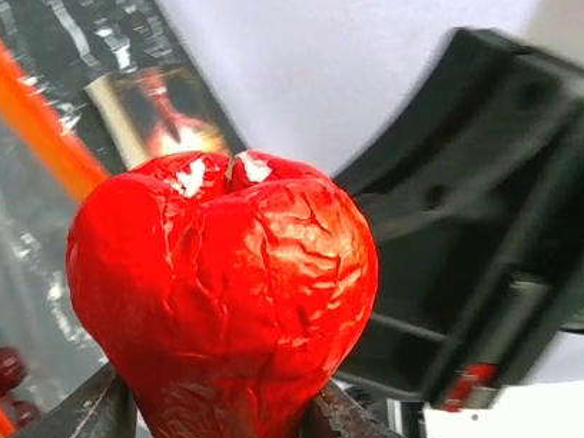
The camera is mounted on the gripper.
[request] I'd like the distance from the camera to the red fruit at x=225, y=264. Tell me briefly.
[reply] From the lens, the red fruit at x=225, y=264 is about 0.097 meters away.
[request] Estimate the red fruit at x=225, y=264's real width, not how big it looks in the image. Tell me briefly.
[reply] To grasp the red fruit at x=225, y=264, the gripper must open about 0.052 meters.
